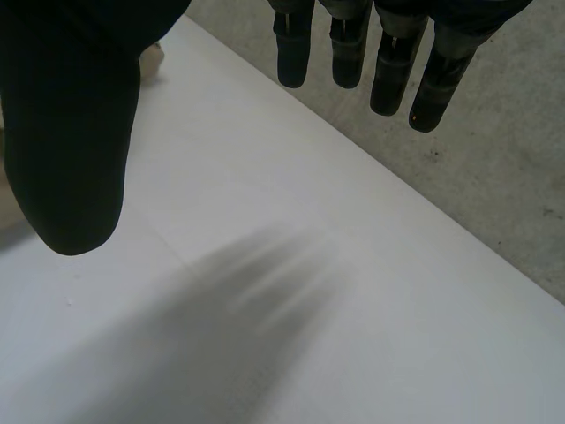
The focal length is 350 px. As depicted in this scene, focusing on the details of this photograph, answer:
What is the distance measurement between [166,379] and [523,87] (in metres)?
0.65

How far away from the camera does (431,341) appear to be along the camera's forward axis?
432 millimetres

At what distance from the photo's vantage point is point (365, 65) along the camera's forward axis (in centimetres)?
67.7

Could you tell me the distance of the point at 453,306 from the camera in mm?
491

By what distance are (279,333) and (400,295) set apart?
0.626ft

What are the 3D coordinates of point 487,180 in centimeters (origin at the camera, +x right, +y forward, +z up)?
(37.0, 61.3, 5.1)

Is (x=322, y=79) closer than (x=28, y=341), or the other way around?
(x=28, y=341)

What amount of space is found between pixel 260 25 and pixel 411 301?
2.166 ft

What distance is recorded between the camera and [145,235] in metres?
0.37

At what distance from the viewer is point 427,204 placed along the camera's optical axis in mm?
654

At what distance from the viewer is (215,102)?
60.9 cm

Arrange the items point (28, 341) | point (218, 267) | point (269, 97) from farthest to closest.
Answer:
1. point (269, 97)
2. point (218, 267)
3. point (28, 341)

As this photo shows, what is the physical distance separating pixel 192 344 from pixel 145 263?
9.5 centimetres

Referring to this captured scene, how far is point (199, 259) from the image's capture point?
0.38 m

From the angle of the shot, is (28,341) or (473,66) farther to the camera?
(473,66)

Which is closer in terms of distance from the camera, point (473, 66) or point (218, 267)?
point (218, 267)

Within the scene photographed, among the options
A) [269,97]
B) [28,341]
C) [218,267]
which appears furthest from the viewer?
[269,97]

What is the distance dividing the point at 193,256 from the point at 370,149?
0.47 meters

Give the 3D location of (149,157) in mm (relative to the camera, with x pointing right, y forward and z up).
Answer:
(-170, 454, 67)

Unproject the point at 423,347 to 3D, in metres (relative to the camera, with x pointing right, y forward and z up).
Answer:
(0.175, 0.421, -0.169)

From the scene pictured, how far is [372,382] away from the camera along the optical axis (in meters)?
0.36

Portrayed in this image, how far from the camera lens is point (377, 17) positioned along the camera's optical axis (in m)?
0.65

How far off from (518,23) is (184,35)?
0.63 m
